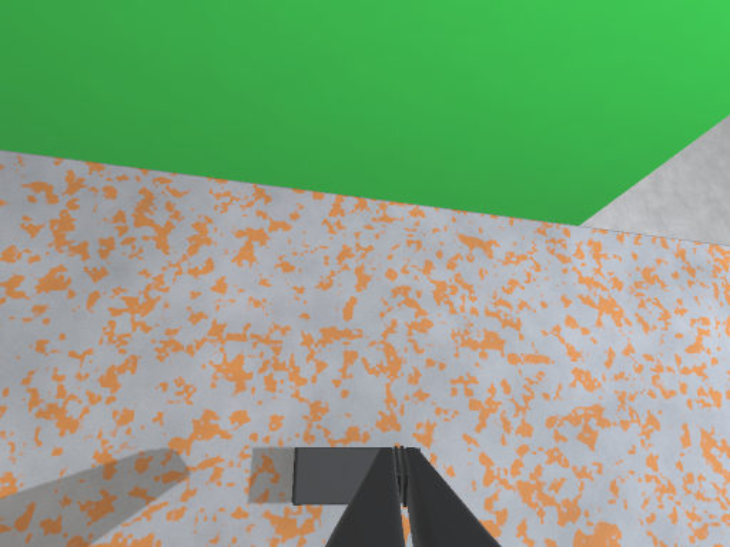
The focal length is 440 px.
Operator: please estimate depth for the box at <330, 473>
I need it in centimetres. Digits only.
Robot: 21.7
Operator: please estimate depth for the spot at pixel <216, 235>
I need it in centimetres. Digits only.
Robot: 27.3
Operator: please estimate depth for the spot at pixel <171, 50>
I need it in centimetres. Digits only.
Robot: 60.4
